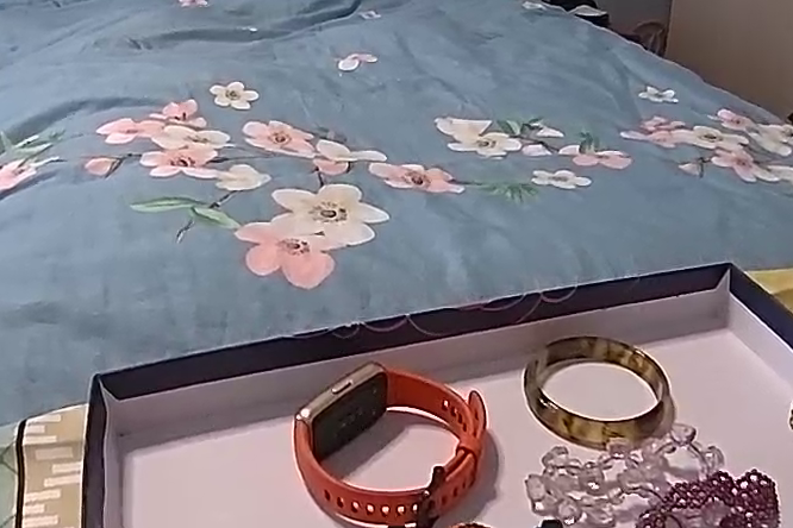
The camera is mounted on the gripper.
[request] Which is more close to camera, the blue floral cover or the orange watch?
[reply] orange watch
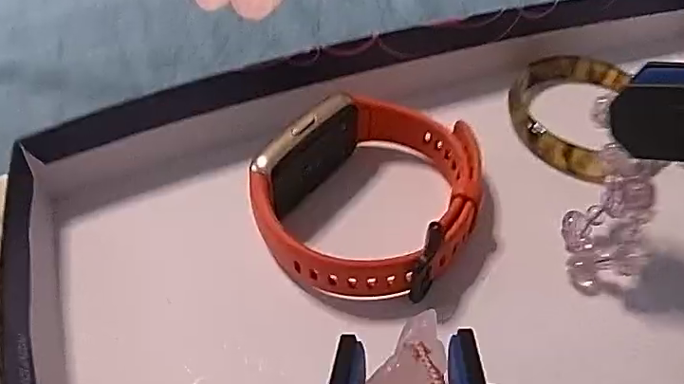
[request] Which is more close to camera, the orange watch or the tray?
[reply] tray
